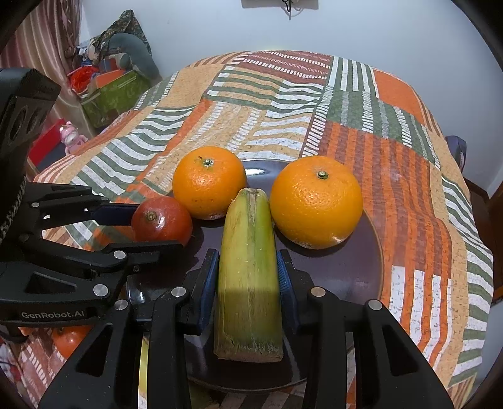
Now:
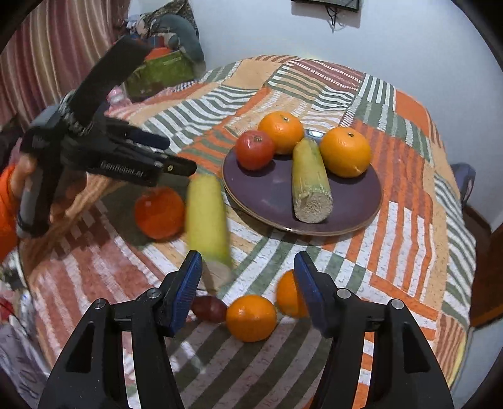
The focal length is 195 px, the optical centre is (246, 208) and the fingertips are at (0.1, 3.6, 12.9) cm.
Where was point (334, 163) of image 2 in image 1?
[295, 230]
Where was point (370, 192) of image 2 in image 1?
[363, 264]
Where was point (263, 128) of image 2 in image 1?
[174, 187]
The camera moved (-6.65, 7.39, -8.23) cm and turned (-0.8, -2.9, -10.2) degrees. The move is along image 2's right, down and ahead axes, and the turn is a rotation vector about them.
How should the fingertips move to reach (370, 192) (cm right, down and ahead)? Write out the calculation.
Same point in image 1: (363, 264)
Lens distortion: too large to triangulate
Depth: about 19.0 cm
Right of the camera: about 14.2 cm
Down from the camera: about -1.9 cm
Offset = (right, down, depth) - fingertips = (14.2, -1.9, 19.0) - (0.1, 3.6, 12.9) = (14.1, -5.5, 6.1) cm
Between the fingers? no
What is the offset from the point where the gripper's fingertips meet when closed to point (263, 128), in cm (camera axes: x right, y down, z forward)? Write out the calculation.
Same point in image 1: (174, 187)
Lens distortion: small
Without the rotation = (174, 187) rotated by (0.8, 2.9, 10.2) degrees = (190, 173)
Disparity in x = 190 - 263 = -73 px
Pixels from centre = 190 - 246 = -56 px
Depth = (focal length * move right - pixels from centre * move ahead) / disparity = (195 * (-6.65) - (-56) * (-8.23)) / (-73) = (-1296.75 - 460.88) / (-73) = -1757.63 / (-73) = 24.1 cm
Right of the camera: about 2.2 cm
Down from the camera: about -10.5 cm
Offset = (right, down, depth) - fingertips = (2.2, -10.5, 24.1) - (0.1, 3.6, 12.9) = (2.1, -14.1, 11.2) cm
Between the fingers? no
